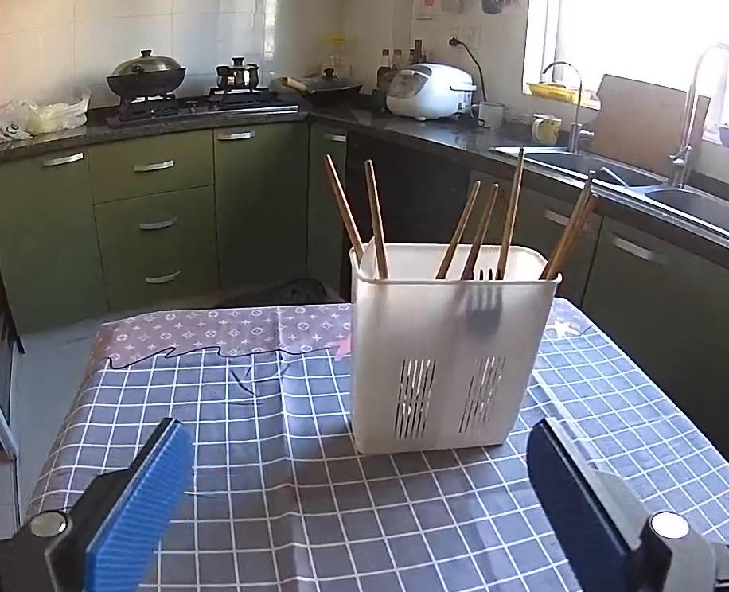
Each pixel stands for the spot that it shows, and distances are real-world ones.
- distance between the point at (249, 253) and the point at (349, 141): 63.8 cm.
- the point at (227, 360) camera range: 47.7 cm.
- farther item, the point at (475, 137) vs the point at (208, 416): The point at (475, 137).
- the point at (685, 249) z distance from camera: 75.1 cm.
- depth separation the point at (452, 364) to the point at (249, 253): 161.2 cm.
